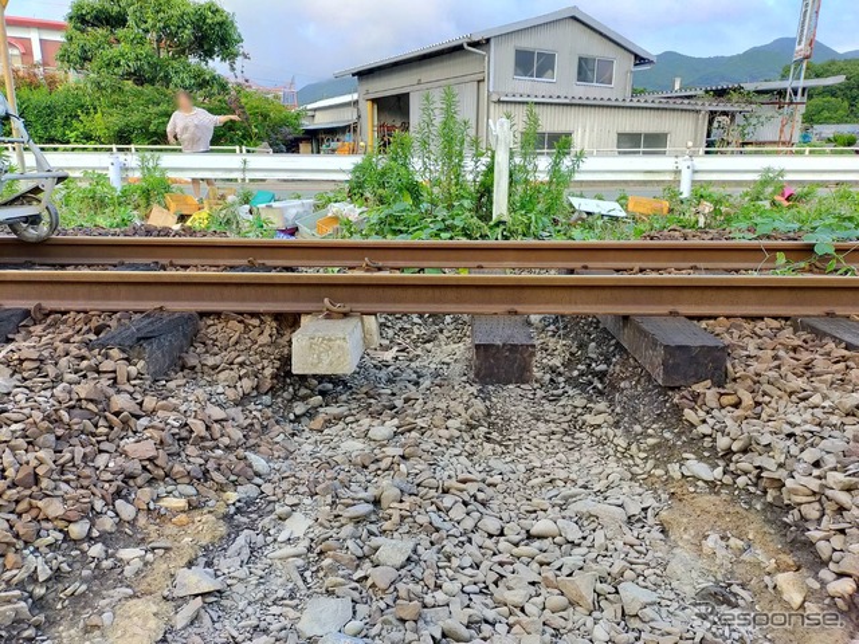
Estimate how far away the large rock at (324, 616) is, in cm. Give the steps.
Opposite edges: (300, 617), (352, 617)
Actual span ≈ 16.0 cm
Span in the image = 352 − 300 = 52 px
Focal length ≈ 670 px
Distance from the camera = focal length × actual span / span in the image = 670 × 16.0 / 52 = 206.2 cm
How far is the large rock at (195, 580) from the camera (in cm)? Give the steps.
Opposite edges: (172, 588), (224, 584)
Actual span ≈ 16.9 cm
Span in the image = √((224 − 172)² + (588 − 584)²) = 52 px
Distance from the camera = focal length × actual span / span in the image = 670 × 16.9 / 52 = 217.7 cm
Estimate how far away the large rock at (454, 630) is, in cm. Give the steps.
Opposite edges: (443, 620), (469, 641)
Actual span ≈ 10.2 cm
Span in the image = √((469 − 443)² + (641 − 620)²) = 33 px
Distance from the camera = focal length × actual span / span in the image = 670 × 10.2 / 33 = 207.1 cm
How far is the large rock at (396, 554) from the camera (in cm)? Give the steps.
Opposite edges: (374, 554), (411, 554)
Actual span ≈ 12.9 cm
Span in the image = 411 − 374 = 37 px
Distance from the camera = focal length × actual span / span in the image = 670 × 12.9 / 37 = 233.6 cm
